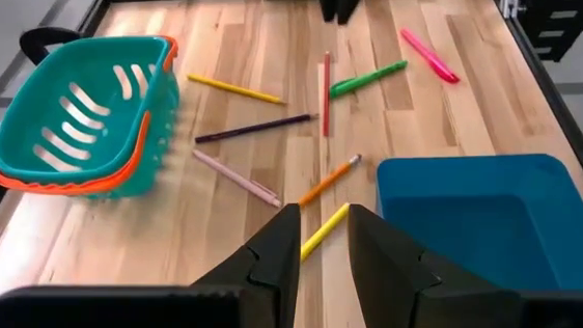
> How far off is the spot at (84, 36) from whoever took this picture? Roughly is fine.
23 inches.
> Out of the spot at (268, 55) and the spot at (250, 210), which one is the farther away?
The spot at (268, 55).
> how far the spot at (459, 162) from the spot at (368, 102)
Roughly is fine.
7 inches.
